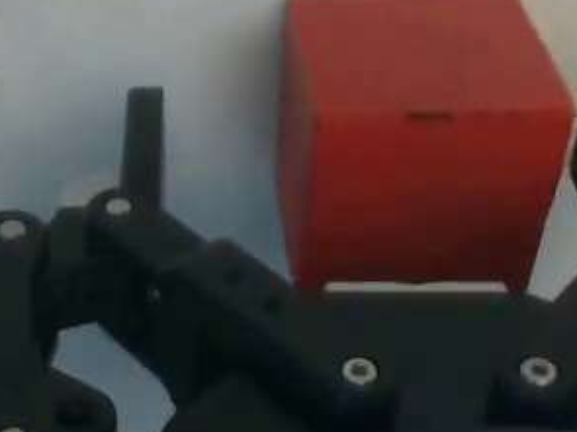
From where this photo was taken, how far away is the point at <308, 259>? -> 23.7 centimetres.
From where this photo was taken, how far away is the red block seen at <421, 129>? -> 22.1 centimetres.
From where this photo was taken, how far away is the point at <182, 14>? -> 25.9 centimetres.
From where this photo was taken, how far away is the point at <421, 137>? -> 22.2 centimetres.
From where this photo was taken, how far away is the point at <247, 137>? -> 27.9 centimetres.
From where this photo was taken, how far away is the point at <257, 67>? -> 26.8 centimetres.
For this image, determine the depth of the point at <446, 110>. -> 22.0 centimetres.
